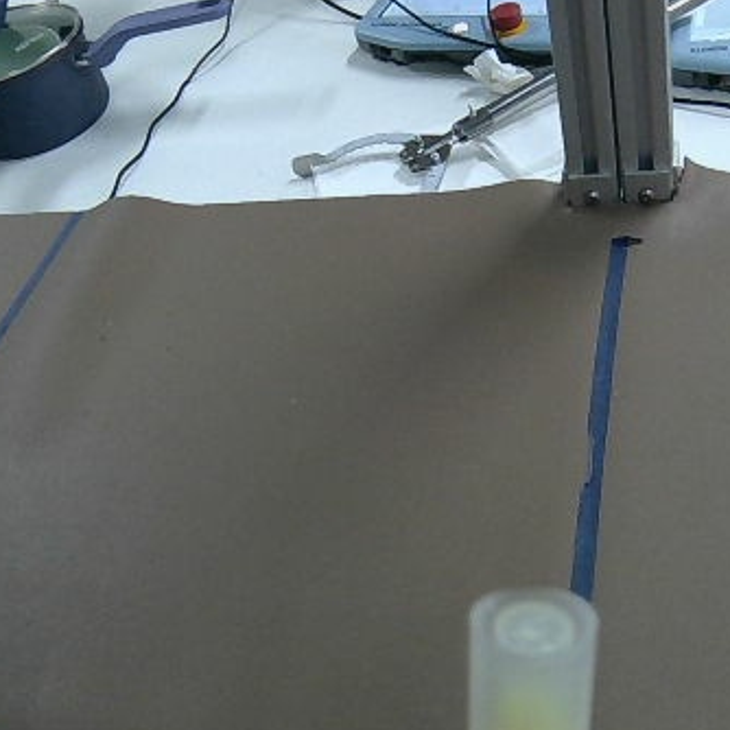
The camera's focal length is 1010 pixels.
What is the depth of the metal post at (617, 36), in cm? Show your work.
Actual span ~ 6.2 cm
Endpoints: (551, 41), (669, 33)
Apparent span = sqrt((669 - 551)**2 + (41 - 33)**2) = 118 px
Distance = focal length * actual span / apparent span = 1010 * 6.2 / 118 = 53.1 cm
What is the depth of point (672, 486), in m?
0.470
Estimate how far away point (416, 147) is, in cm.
86.8
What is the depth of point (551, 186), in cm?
64.1
